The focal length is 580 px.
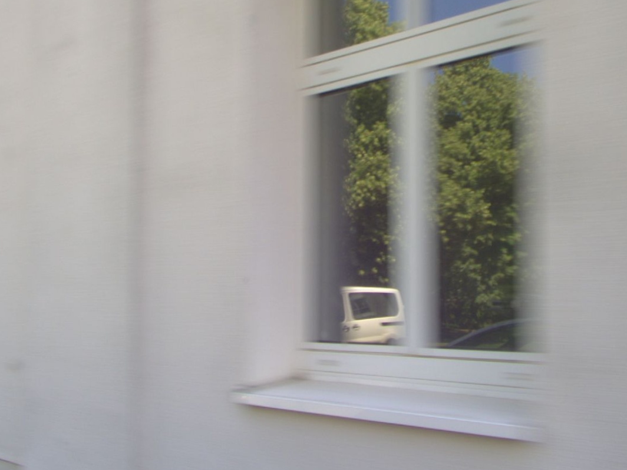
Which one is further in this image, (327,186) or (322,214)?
(327,186)

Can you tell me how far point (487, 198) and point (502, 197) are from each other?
18 centimetres

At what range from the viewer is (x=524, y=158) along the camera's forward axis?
6.90 meters

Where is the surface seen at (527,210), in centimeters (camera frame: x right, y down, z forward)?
(235, -25, 639)

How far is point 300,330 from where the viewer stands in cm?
268

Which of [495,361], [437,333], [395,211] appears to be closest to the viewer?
[437,333]

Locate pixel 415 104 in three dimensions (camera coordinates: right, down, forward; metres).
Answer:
(0.43, -0.52, 2.47)

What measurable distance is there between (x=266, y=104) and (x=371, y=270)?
15.6 feet

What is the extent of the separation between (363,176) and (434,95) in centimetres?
462

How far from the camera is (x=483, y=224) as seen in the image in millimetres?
6649

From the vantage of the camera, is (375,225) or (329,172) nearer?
(329,172)

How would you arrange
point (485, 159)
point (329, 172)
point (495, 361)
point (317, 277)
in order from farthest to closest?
point (485, 159)
point (495, 361)
point (329, 172)
point (317, 277)

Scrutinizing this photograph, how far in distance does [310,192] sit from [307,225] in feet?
0.51

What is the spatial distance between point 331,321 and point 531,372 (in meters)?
2.35

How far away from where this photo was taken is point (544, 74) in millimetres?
2039

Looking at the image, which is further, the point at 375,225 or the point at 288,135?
the point at 375,225

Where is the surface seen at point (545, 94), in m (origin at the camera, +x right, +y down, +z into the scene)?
(0.81, -0.46, 2.06)

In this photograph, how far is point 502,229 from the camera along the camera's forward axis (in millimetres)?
6525

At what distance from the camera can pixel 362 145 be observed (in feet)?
21.4

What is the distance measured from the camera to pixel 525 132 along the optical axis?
6080mm

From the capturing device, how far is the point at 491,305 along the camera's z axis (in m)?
6.51

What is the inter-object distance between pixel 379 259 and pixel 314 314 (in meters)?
4.73

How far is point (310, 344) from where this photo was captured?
8.67 feet
